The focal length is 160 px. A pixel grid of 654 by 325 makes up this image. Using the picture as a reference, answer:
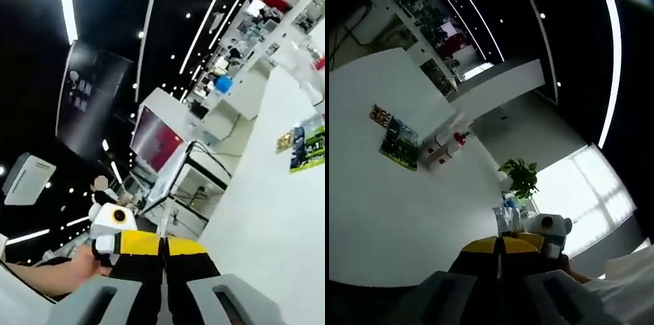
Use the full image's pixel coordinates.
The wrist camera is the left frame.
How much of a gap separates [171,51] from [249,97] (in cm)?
281.6

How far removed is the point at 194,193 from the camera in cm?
242.9

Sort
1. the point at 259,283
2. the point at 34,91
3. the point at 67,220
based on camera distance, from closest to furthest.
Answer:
the point at 259,283, the point at 34,91, the point at 67,220

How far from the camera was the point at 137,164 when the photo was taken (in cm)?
557.8

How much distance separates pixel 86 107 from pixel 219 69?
5.32m

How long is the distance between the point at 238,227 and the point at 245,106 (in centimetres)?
291.0

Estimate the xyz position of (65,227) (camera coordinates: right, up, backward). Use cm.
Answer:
(-343.6, -226.3, -466.0)

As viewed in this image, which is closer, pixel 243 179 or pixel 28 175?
pixel 243 179

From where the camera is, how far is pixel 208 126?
3.65 meters

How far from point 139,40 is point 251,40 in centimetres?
364.5

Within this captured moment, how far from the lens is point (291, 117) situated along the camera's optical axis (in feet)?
1.18

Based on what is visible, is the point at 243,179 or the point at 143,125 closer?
the point at 243,179

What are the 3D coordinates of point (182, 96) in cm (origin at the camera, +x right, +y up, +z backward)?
(70.8, 233.5, -534.7)

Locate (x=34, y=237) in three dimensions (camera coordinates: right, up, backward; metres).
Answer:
(-3.696, -2.108, -3.183)

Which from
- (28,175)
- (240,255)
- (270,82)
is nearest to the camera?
(240,255)

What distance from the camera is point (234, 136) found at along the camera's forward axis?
3177mm

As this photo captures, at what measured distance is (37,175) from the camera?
2105mm

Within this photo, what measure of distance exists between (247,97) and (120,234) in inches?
118.30

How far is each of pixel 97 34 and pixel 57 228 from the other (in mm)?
5547

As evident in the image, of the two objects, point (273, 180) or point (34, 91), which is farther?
point (34, 91)

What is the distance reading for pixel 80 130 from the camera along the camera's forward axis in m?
0.76

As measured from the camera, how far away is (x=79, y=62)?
552 millimetres

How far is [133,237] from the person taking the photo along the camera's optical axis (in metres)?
0.15
